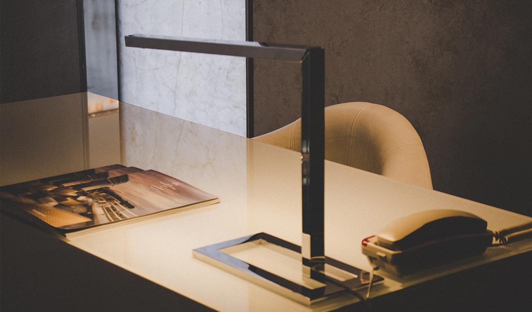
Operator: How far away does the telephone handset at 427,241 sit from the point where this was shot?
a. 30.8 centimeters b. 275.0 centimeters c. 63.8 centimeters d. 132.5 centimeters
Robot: d
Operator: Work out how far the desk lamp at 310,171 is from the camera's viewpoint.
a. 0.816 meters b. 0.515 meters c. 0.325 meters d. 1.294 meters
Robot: d
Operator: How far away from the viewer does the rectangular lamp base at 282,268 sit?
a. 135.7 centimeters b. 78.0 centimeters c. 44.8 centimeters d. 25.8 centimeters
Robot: a
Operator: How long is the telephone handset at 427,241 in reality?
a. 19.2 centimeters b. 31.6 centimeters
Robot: a
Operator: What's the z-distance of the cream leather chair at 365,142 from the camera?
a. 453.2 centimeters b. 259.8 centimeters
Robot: b
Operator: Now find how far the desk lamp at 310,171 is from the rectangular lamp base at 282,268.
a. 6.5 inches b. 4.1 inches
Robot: a
